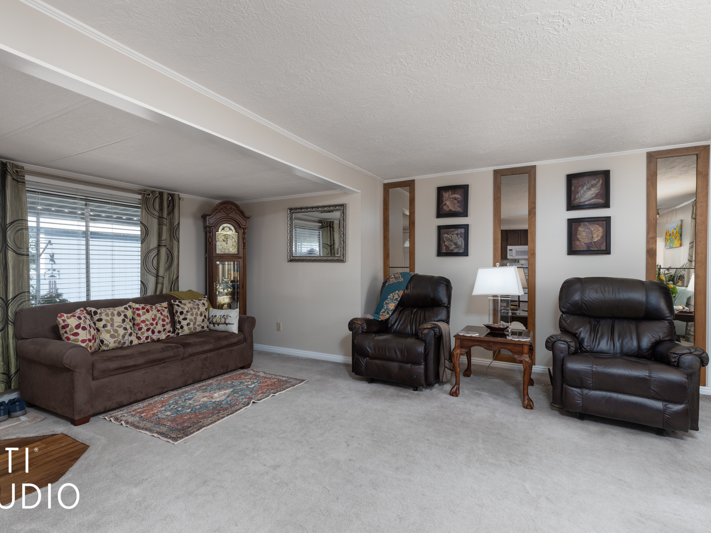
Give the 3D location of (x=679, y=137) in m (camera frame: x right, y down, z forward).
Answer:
(2.92, -1.17, 3.52)

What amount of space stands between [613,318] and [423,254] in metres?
2.14

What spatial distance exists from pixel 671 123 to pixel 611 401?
2.29 m

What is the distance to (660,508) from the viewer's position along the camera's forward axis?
1955mm

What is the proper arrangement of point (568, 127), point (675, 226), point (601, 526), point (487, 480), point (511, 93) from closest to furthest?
point (601, 526) → point (487, 480) → point (511, 93) → point (568, 127) → point (675, 226)

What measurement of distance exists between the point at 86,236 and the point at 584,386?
4.95 m

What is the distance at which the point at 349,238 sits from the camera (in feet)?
15.5

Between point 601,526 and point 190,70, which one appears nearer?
point 601,526

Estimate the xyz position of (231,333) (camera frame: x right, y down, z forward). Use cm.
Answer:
(-141, 75, 426)

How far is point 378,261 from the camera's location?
16.9ft

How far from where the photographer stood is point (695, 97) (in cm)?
268

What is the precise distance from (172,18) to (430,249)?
12.2ft

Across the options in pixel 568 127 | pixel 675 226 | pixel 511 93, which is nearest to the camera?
pixel 511 93

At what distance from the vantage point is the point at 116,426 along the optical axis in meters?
2.81

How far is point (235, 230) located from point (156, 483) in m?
3.57

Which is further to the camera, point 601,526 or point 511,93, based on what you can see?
point 511,93

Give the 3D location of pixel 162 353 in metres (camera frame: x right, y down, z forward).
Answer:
(-1.77, 0.80, 3.44)

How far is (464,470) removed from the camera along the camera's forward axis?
2284 millimetres

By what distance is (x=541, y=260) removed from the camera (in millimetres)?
4314

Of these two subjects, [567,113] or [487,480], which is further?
[567,113]

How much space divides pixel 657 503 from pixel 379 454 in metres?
1.46

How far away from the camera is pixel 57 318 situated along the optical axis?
3274 mm

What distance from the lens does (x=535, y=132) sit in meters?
3.36
